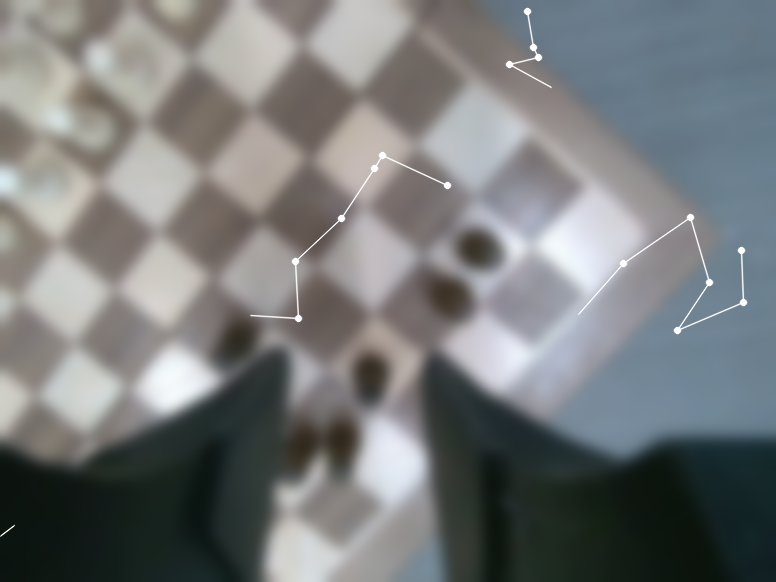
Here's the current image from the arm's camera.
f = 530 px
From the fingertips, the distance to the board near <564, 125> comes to one hundred twenty-four millimetres.
